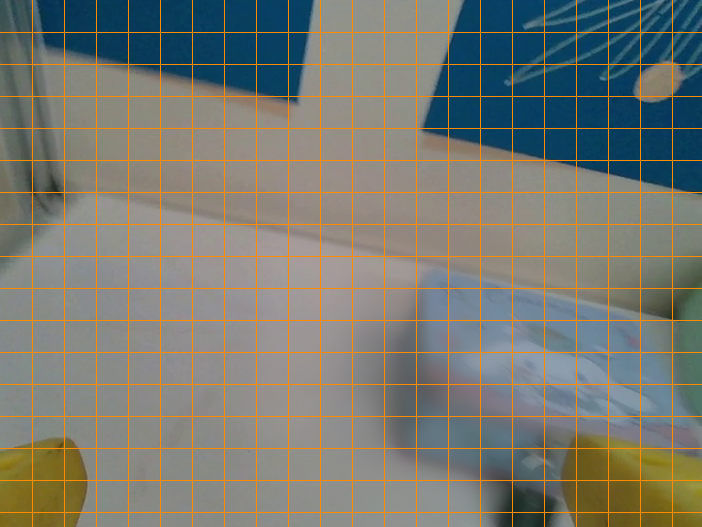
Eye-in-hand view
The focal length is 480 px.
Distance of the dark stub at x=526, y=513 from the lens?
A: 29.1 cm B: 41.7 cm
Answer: A
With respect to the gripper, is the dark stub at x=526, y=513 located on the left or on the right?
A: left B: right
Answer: B
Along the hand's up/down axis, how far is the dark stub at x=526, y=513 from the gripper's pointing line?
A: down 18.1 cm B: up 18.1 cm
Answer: A
